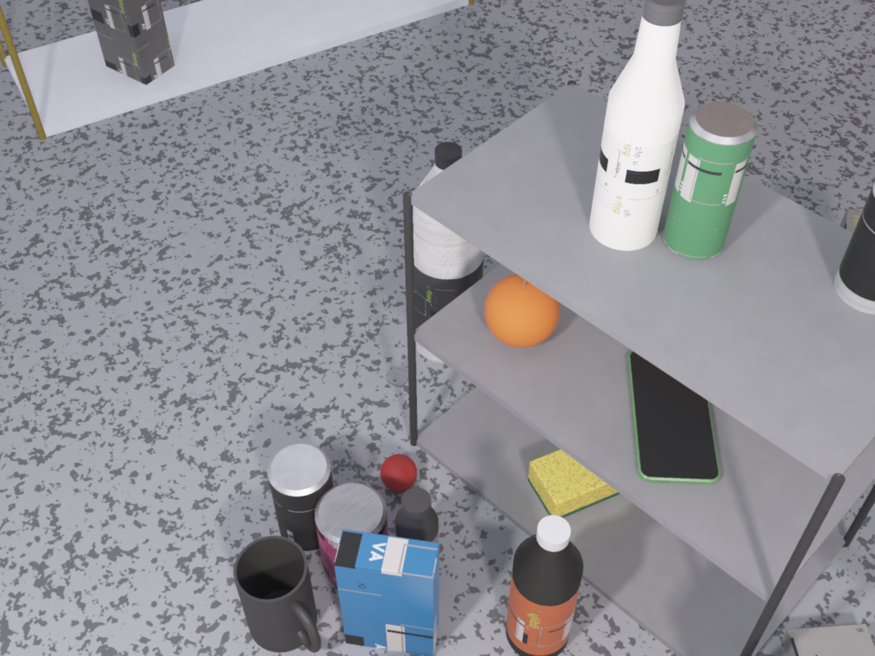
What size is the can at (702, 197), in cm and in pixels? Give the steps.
True size ~ 13.8 cm
Edge pixels: (685, 258), (729, 102)
Size in pixels = sqrt((729 - 685)**2 + (258 - 102)**2) = 162 px
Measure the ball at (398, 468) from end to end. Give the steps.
True size ~ 4.1 cm
Edge pixels: (398, 454), (398, 490)
Size in pixels = 490 - 454 = 36 px
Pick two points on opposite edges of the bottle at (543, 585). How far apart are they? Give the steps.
True size ~ 6.4 cm
Edge pixels: (510, 582), (578, 590)
Size in pixels = sqrt((578 - 510)**2 + (590 - 582)**2) = 68 px
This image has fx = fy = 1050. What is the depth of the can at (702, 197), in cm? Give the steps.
Distance from the camera = focal length * true size / size in pixels = 1050 * 13.8 / 162 = 89.4 cm
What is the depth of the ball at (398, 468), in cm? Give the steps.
Distance from the camera = focal length * true size / size in pixels = 1050 * 4.1 / 36 = 119.6 cm
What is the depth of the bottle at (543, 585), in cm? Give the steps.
Distance from the camera = focal length * true size / size in pixels = 1050 * 6.4 / 68 = 98.8 cm
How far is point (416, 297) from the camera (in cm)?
128.0
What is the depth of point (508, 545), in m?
1.17
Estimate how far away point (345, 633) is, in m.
1.08
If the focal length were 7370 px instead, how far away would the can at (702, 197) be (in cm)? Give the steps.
Distance from the camera = focal length * true size / size in pixels = 7370 * 13.8 / 162 = 627.8 cm
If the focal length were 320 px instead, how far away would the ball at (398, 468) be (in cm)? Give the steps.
Distance from the camera = focal length * true size / size in pixels = 320 * 4.1 / 36 = 36.4 cm
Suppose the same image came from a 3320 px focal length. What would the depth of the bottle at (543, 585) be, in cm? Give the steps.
Distance from the camera = focal length * true size / size in pixels = 3320 * 6.4 / 68 = 312.5 cm
